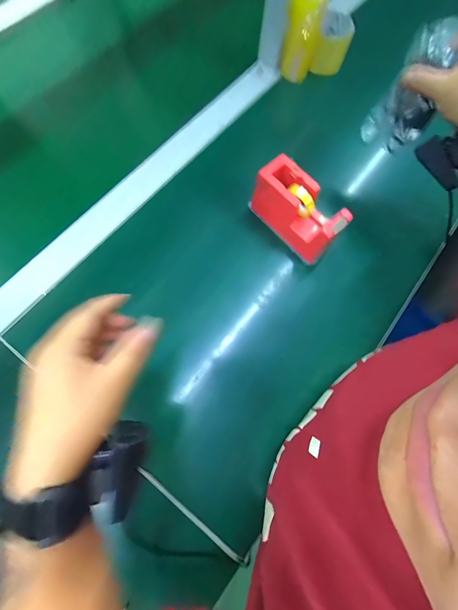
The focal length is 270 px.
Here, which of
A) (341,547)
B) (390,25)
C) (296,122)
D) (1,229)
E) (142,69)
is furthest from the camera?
(1,229)

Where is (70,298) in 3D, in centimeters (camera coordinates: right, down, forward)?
(-31.1, -1.2, 53.9)

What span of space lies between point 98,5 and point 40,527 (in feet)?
3.18

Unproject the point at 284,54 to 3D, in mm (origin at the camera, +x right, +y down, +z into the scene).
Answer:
(101, -454, 495)

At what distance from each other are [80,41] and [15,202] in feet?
1.99

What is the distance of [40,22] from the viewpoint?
704 mm

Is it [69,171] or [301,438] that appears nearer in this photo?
[301,438]

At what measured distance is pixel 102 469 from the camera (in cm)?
19.9

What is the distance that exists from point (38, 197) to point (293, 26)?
1.01 metres

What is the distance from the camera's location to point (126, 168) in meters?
0.95

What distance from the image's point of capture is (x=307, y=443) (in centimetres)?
26.9

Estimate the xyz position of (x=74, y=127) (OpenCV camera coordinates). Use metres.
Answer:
(-0.513, -0.588, 0.910)

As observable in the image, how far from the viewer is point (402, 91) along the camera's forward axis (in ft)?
1.08

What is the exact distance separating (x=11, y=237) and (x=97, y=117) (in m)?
0.60

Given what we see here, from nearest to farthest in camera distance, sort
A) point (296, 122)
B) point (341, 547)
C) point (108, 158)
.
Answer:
point (341, 547), point (296, 122), point (108, 158)

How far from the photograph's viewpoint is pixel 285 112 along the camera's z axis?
1.681 feet

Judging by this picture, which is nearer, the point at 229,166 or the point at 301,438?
the point at 301,438

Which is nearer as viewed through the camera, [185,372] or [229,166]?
[185,372]

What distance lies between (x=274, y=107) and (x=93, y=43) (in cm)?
55.7

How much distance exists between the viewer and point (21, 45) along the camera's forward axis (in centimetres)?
74.8

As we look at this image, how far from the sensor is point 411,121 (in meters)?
0.36

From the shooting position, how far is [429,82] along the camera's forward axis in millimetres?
336

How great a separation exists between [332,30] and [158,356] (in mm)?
741
